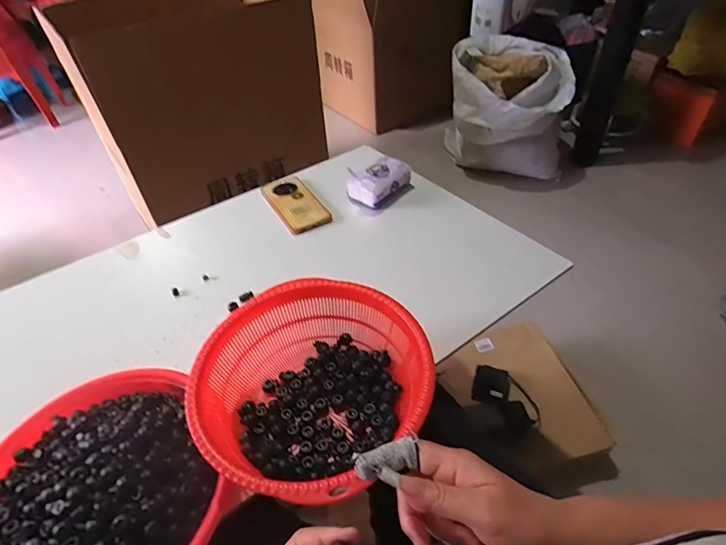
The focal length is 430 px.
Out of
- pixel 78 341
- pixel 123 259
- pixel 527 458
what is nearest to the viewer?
pixel 78 341

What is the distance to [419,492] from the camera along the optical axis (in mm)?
292

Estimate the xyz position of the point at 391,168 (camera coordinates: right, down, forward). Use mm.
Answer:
(51, -187, 778)

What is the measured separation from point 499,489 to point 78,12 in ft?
4.282

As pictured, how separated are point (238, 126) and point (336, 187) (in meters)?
0.644

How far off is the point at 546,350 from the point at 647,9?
4.722 ft

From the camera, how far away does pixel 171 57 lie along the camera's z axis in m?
1.156

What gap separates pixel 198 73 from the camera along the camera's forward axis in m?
1.192

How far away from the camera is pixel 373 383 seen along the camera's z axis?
482 millimetres

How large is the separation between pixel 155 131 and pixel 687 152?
5.765 feet

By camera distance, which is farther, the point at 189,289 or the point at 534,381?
the point at 534,381

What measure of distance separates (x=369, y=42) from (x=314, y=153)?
2.363 feet

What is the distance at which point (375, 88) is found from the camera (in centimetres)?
193.6

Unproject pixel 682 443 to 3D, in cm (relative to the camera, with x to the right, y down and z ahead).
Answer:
(95.9, 51.4, 129.8)

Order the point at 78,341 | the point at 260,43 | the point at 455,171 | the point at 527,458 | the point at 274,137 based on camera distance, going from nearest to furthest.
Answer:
the point at 78,341 → the point at 527,458 → the point at 260,43 → the point at 274,137 → the point at 455,171

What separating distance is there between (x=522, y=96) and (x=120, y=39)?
1197 mm

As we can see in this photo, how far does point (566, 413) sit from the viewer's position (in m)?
0.919

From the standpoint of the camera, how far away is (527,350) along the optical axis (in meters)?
0.980

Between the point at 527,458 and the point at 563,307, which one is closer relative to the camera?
the point at 527,458

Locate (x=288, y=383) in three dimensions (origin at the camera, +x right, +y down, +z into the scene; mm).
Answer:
(-86, 127, 497)

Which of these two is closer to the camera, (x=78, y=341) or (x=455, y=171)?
(x=78, y=341)

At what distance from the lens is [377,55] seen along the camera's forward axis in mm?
1811

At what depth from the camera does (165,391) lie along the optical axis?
503mm
